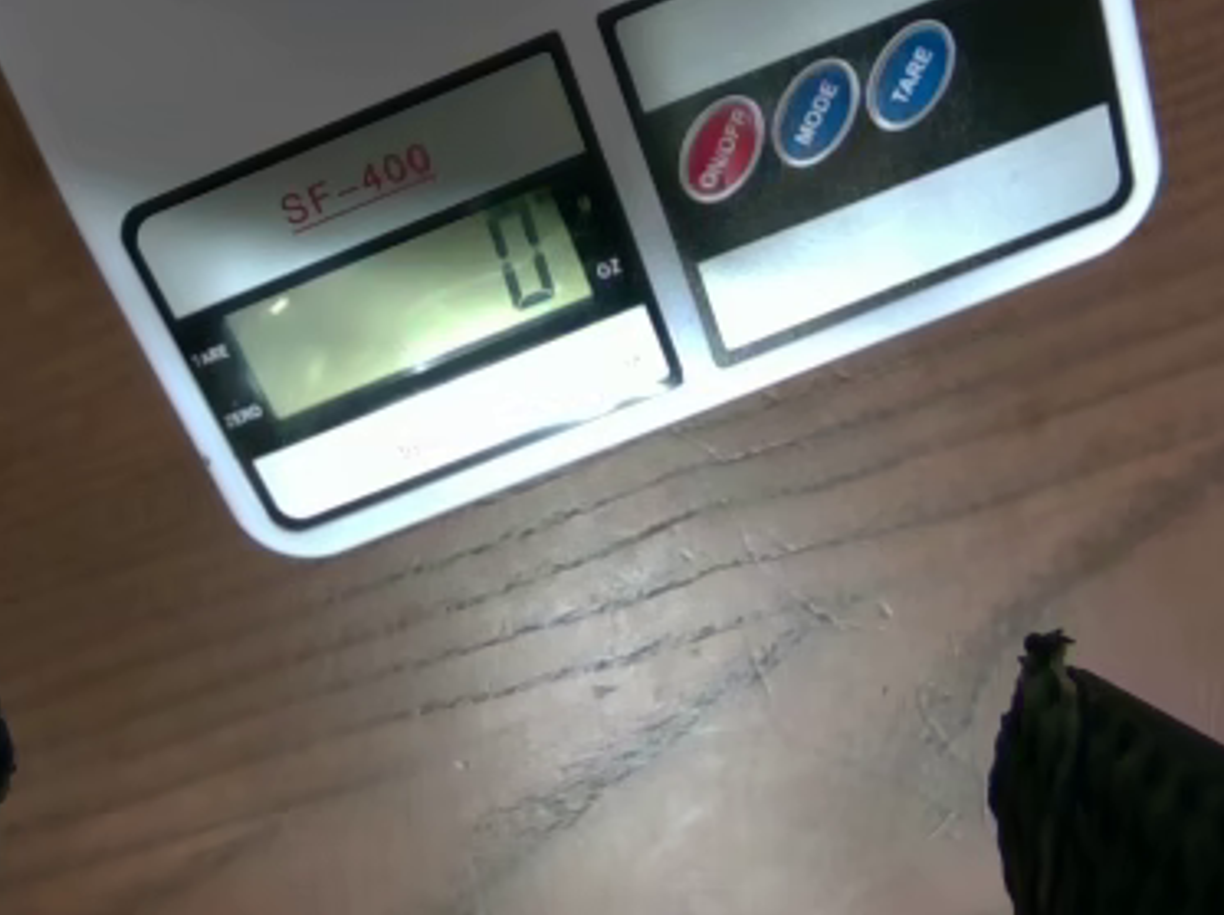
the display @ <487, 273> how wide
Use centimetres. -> 1.8 centimetres.
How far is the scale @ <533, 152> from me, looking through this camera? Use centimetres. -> 15.2 centimetres.
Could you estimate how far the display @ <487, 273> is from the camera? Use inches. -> 6.2 inches.
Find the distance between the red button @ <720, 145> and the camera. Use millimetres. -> 153 millimetres.
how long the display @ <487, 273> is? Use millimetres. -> 52 millimetres.
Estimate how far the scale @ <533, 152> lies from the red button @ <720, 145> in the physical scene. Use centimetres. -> 2.7 centimetres.
